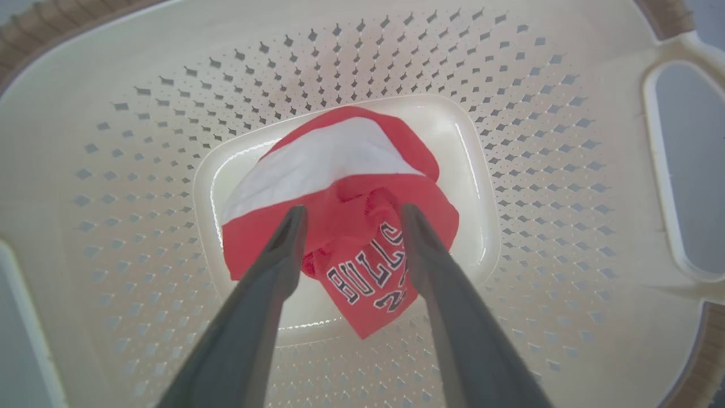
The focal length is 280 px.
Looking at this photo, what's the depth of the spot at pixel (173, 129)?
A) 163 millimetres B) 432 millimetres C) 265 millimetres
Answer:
A
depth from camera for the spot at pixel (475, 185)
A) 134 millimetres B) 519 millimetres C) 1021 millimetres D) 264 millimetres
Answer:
D
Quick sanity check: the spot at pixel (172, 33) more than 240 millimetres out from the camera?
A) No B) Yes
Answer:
A
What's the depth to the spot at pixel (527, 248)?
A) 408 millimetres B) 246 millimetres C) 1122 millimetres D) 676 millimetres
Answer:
B
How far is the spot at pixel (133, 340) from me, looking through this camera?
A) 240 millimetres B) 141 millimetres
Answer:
B
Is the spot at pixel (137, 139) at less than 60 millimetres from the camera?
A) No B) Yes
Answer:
A
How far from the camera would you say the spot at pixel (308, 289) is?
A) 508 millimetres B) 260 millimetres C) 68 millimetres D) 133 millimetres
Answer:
B
